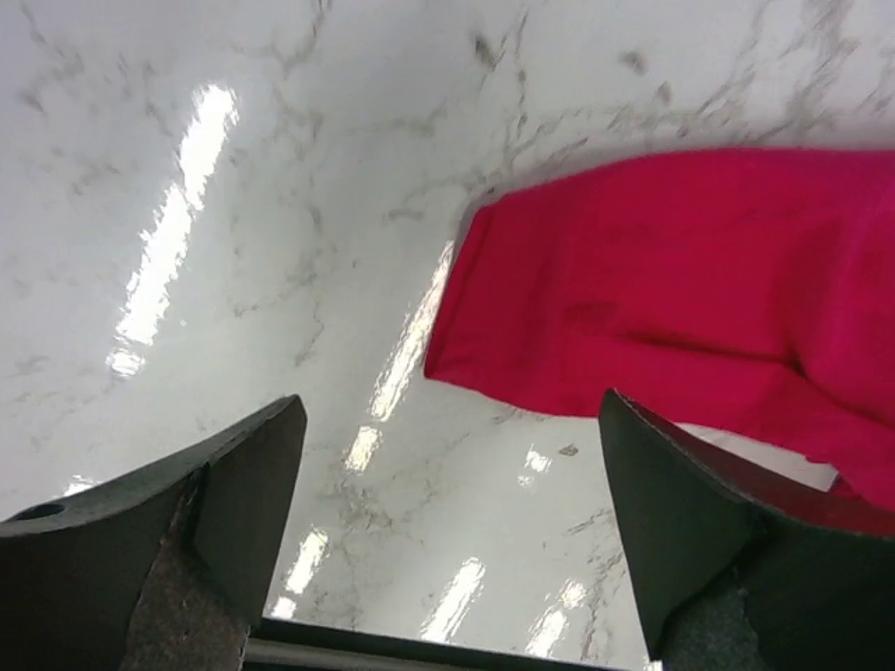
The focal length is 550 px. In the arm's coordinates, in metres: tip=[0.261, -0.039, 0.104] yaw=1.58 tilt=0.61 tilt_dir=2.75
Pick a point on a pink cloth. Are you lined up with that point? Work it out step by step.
Pink cloth: at (716, 285)
Where the gripper would land if it went straight down: (394, 314)
Offset right in the picture ~ 0.157 m
Offset up in the picture ~ 0.004 m
Picture right, in the arm's axes = (cos(yaw), sin(yaw)) = (cos(1.58), sin(1.58)) = (-0.009, 1.000)
Picture up, in the arm's axes = (-sin(yaw), cos(yaw)) = (-1.000, -0.009)
Move = offset right * picture right + offset up * picture up = 0.157 * (-0.009, 1.000) + 0.004 * (-1.000, -0.009) = (-0.005, 0.157) m
Target = tip + move = (0.261, -0.039) + (-0.005, 0.157) = (0.256, 0.118) m
Distance to move = sqrt((-0.005)**2 + 0.157**2) = 0.157 m
Lined up (within 0.02 m)? 0.157 >= 0.02, so no
